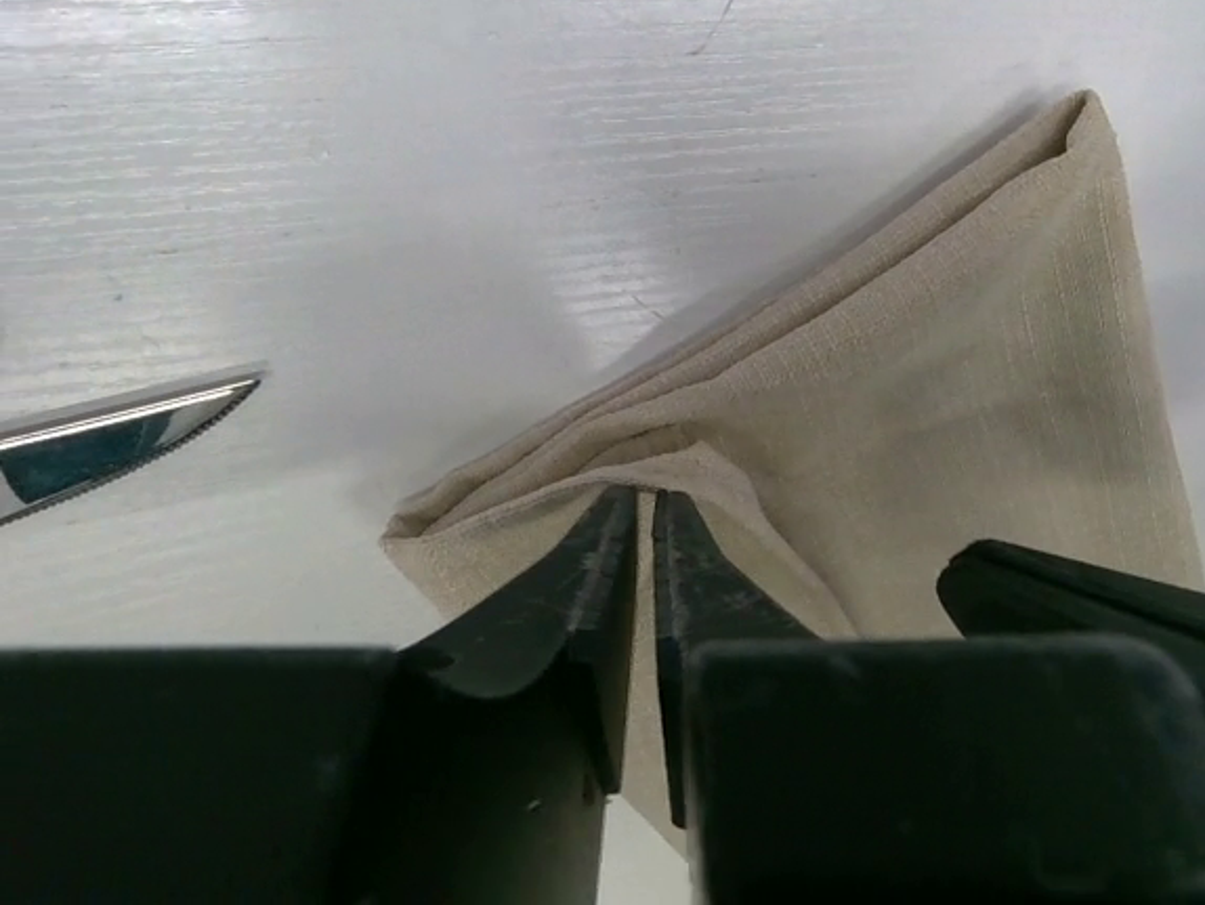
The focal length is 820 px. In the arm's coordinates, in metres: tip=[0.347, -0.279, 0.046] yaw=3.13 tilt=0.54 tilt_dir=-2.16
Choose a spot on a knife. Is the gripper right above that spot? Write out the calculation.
Knife: pixel (122, 433)
Where the gripper would land: (609, 437)
Gap right in the image ~ -0.089 m
Gap up in the image ~ 0.013 m
Image right, in the arm's axes = (cos(yaw), sin(yaw)) = (cos(3.13), sin(3.13)) = (-1.000, 0.012)
Image up, in the arm's axes = (-sin(yaw), cos(yaw)) = (-0.012, -1.000)
Move = gap right * image right + gap up * image up = -0.089 * (-1.000, 0.012) + 0.013 * (-0.012, -1.000) = (0.089, -0.014) m
New position = tip + move = (0.347, -0.279) + (0.089, -0.014) = (0.436, -0.293) m
Distance to move = sqrt(0.089**2 + (-0.014)**2) = 0.090 m
Lined up (within 0.02 m)? 0.090 >= 0.02, so no
